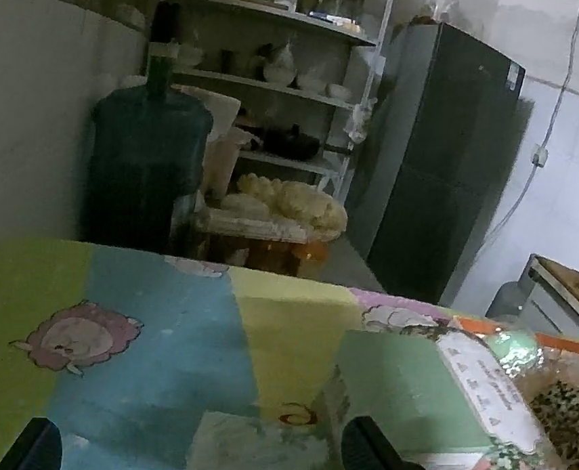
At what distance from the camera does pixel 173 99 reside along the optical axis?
0.845 m

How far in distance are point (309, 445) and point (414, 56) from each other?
2015 mm

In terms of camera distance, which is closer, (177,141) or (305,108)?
(177,141)

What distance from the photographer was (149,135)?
82.2 cm

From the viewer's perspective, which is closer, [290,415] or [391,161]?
[290,415]

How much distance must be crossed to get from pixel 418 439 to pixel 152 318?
21.0cm

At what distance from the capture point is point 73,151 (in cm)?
68.4

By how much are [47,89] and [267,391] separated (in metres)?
0.484

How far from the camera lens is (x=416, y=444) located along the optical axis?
0.167 metres

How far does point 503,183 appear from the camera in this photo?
6.861ft

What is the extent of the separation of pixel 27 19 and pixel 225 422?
44.8 centimetres

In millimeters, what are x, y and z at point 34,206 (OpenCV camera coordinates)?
(-342, -52, 492)

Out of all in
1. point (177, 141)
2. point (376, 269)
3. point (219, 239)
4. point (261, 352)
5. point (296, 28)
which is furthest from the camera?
point (376, 269)

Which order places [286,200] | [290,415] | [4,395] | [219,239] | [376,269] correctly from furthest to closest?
[376,269], [286,200], [219,239], [290,415], [4,395]

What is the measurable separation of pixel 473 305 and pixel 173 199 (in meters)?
1.950

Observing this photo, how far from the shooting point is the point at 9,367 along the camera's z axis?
20.6 centimetres

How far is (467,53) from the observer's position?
5.515 feet

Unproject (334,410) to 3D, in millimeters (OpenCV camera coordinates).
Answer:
(29, 99, 224)

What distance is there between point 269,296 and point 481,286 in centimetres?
215.8

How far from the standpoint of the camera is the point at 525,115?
6.541 ft

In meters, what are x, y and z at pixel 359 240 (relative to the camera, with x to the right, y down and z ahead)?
(0.370, 0.020, 2.187)

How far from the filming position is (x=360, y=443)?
3.84 inches

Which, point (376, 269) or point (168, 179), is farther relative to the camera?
point (376, 269)
